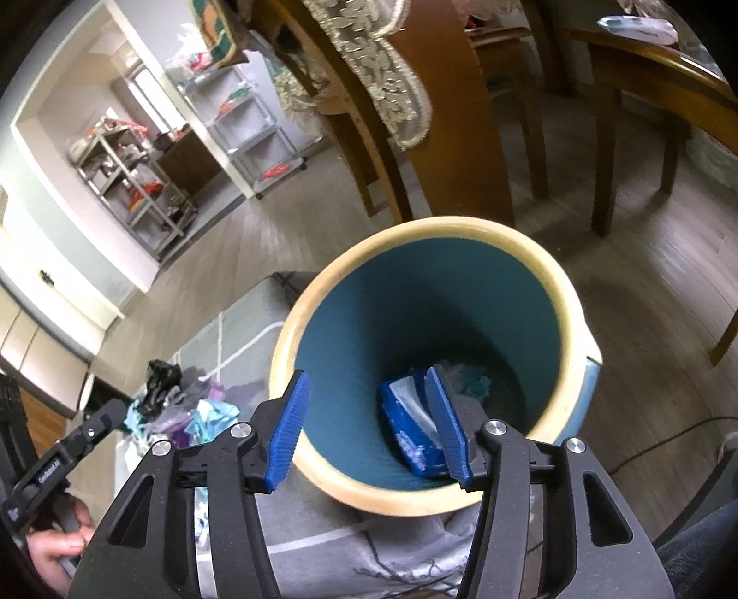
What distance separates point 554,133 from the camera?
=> 70.8 centimeters
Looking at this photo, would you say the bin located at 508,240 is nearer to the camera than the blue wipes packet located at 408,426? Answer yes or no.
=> Yes
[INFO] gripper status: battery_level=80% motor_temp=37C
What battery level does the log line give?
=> The log line gives a battery level of 80%.
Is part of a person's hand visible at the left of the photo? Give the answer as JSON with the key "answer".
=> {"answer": "yes"}
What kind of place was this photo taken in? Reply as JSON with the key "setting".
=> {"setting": "a room in a home"}
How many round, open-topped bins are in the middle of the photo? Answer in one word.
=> One
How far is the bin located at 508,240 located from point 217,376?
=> 36.9 centimeters
